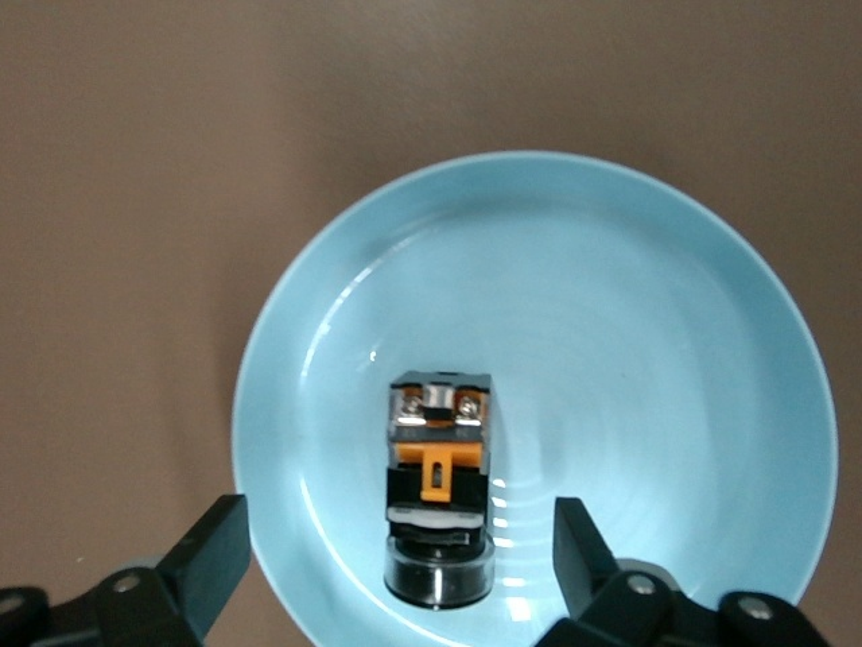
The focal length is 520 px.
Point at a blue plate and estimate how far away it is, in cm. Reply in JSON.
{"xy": [648, 336], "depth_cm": 17.2}
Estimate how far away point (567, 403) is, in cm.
17.7
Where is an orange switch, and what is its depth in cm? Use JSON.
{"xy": [438, 487], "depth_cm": 15.4}
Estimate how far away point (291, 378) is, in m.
0.18
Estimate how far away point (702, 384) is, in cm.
17.0
